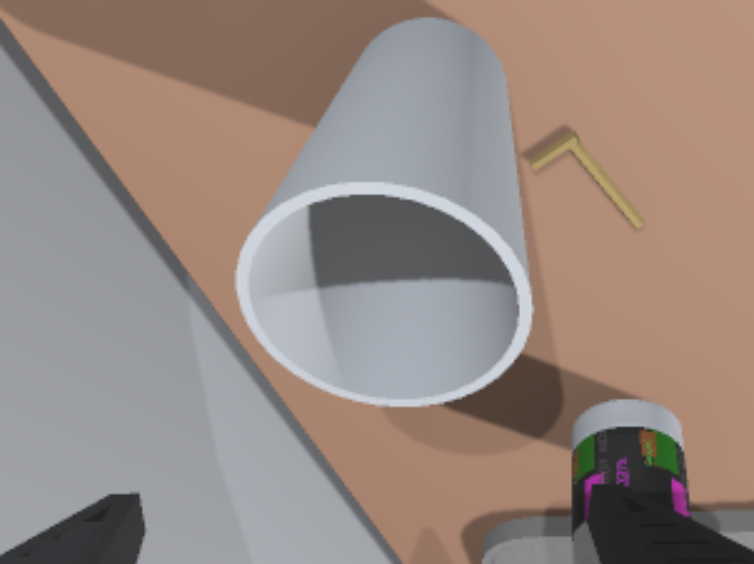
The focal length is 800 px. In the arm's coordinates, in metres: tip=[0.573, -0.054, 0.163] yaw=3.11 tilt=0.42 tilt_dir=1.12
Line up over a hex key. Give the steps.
Hex key: pixel (592, 170)
Where the gripper would land: (445, 103)
Error right in the picture ~ 0.046 m
Error up in the picture ~ -0.045 m
Picture right, in the arm's axes = (cos(yaw), sin(yaw)) = (cos(3.11), sin(3.11)) = (-1.000, 0.032)
Picture up, in the arm's axes = (-sin(yaw), cos(yaw)) = (-0.032, -1.000)
Move = error right * picture right + error up * picture up = 0.046 * (-1.000, 0.032) + (-0.045) * (-0.032, -1.000) = (-0.045, 0.046) m
Target = tip + move = (0.573, -0.054) + (-0.045, 0.046) = (0.528, -0.008) m
Length of the move = sqrt((-0.045)**2 + 0.046**2) = 0.064 m
Lined up to begin with (within 0.02 m)? 0.064 >= 0.02, so no
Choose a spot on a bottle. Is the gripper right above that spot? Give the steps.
Bottle: pixel (635, 460)
Where the gripper would land: (445, 103)
Error right in the picture ~ 0.085 m
Error up in the picture ~ -0.155 m
Picture right, in the arm's axes = (cos(yaw), sin(yaw)) = (cos(3.11), sin(3.11)) = (-1.000, 0.032)
Picture up, in the arm's axes = (-sin(yaw), cos(yaw)) = (-0.032, -1.000)
Move = error right * picture right + error up * picture up = 0.085 * (-1.000, 0.032) + (-0.155) * (-0.032, -1.000) = (-0.080, 0.158) m
Target = tip + move = (0.573, -0.054) + (-0.080, 0.158) = (0.493, 0.104) m
Length of the move = sqrt((-0.080)**2 + 0.158**2) = 0.177 m
Lined up (within 0.02 m)? 0.177 >= 0.02, so no
